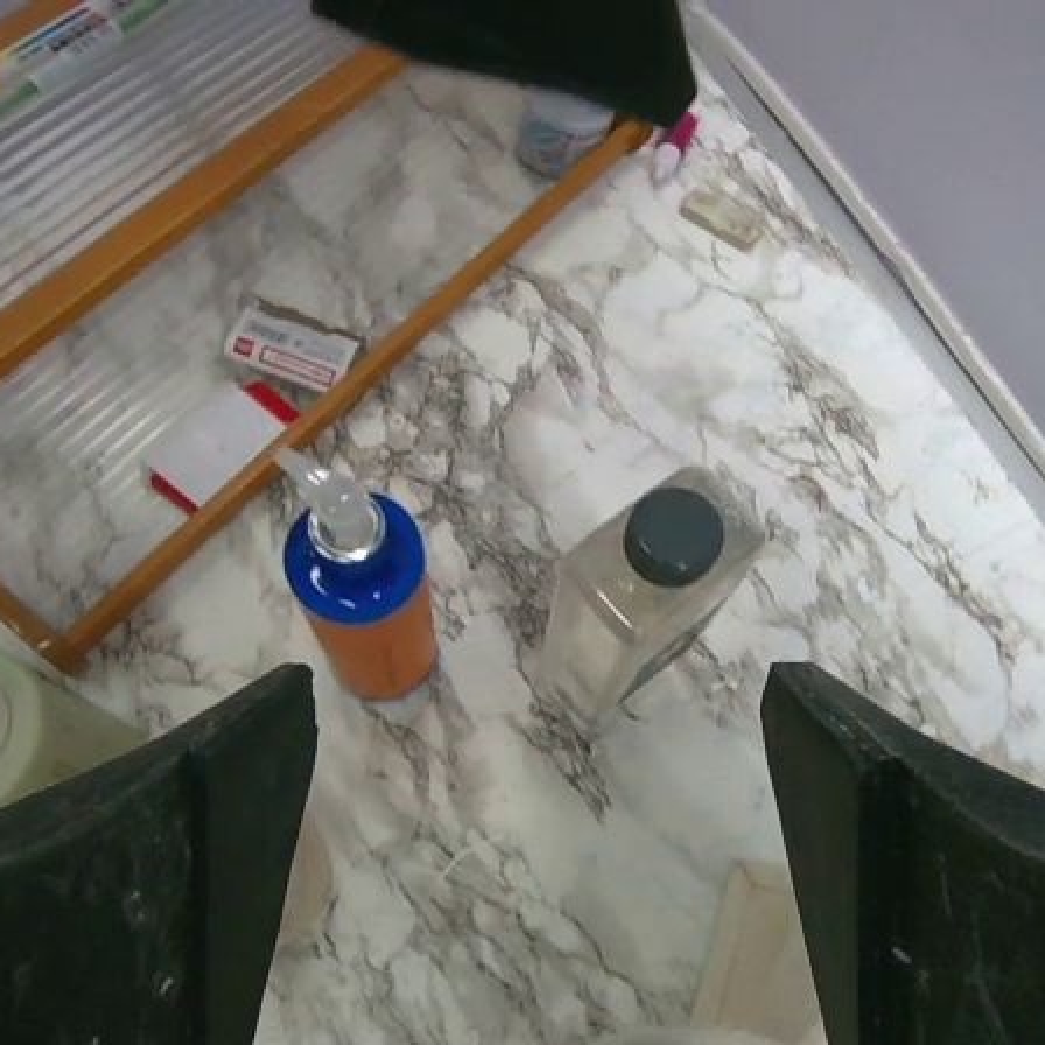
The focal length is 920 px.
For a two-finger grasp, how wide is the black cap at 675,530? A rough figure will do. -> approximately 3 centimetres
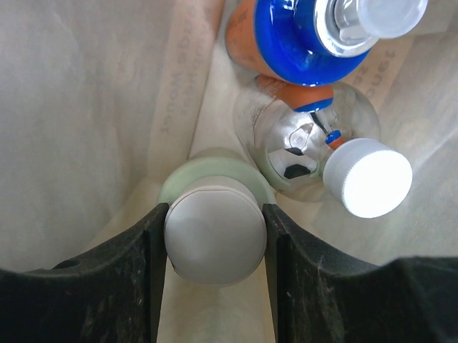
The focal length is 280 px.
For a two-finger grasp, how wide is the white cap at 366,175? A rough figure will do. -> approximately 3 centimetres
